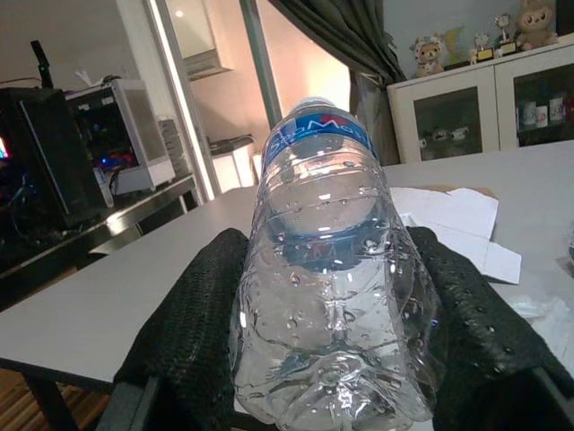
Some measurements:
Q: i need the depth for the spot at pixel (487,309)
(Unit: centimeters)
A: 6.2 centimeters
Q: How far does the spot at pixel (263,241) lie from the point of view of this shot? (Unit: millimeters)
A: 87 millimeters
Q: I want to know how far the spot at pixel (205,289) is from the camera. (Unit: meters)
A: 0.069 meters
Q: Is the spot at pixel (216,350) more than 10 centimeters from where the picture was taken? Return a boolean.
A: false
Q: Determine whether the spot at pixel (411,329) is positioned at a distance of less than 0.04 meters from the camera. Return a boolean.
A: false
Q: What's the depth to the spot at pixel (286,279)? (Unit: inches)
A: 3.0 inches
